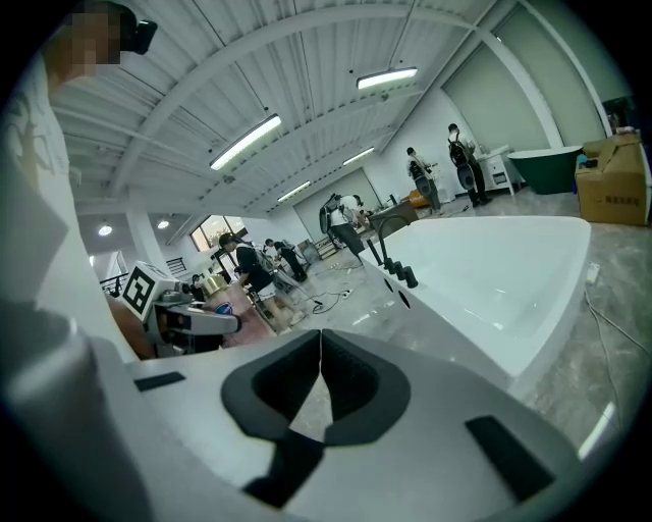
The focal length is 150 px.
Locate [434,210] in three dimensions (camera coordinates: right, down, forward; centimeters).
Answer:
(265.7, -113.5, 319.7)

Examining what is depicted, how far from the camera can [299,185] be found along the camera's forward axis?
457.5 centimetres

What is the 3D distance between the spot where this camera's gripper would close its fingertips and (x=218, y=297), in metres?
0.168

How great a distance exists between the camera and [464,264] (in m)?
0.508

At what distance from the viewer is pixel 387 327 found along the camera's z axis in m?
1.187

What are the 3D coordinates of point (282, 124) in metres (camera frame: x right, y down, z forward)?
(-0.725, -2.257, 2.094)

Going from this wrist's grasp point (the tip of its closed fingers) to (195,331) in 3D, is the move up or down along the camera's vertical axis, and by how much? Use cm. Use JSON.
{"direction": "down", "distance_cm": 4.2}

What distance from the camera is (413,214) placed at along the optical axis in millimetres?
2045

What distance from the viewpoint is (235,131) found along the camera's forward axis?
167.7 centimetres

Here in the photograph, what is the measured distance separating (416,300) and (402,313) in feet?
1.490

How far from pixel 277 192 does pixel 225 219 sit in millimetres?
1874

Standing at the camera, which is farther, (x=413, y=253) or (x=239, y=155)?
(x=239, y=155)

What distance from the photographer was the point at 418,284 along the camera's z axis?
58.7 centimetres

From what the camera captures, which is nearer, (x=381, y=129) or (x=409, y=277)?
(x=409, y=277)

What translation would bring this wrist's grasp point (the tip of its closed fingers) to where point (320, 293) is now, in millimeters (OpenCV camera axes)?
(-82, 602, 2642)

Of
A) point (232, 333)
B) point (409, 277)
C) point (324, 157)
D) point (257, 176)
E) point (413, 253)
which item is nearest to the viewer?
point (232, 333)

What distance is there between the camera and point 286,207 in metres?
4.854

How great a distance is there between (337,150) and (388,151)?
2.027 metres

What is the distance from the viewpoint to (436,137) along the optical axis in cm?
271.2

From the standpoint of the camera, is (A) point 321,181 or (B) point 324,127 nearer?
(B) point 324,127

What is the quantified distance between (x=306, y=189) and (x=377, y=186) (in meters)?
2.358

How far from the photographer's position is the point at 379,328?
4.024 ft

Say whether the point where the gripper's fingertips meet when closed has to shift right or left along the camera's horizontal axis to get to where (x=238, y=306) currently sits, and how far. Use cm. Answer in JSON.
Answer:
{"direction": "left", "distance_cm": 12.0}

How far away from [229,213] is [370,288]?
3.973m

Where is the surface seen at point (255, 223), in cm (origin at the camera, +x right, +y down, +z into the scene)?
(-238.9, -113.9, 491.7)

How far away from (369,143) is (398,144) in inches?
40.73

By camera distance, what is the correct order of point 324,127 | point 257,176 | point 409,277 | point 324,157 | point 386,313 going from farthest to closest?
1. point 324,157
2. point 257,176
3. point 324,127
4. point 386,313
5. point 409,277
